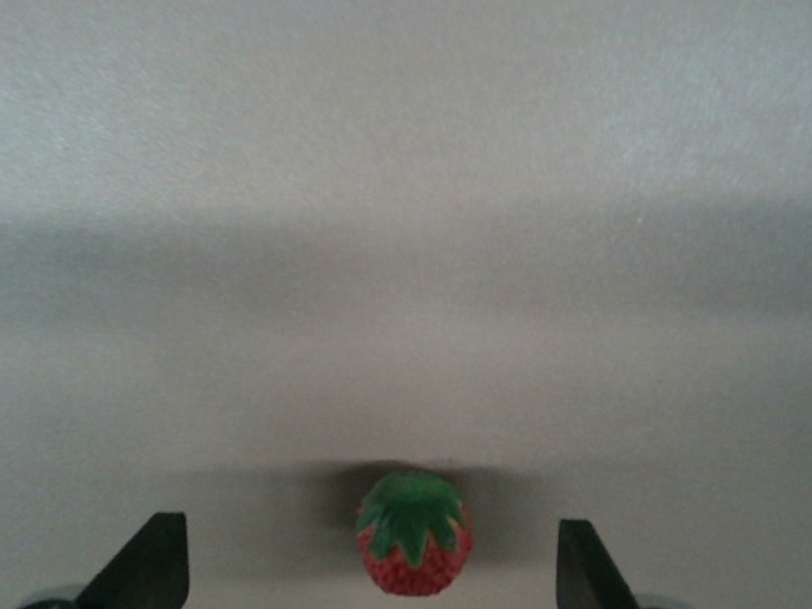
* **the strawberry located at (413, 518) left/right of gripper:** Right.
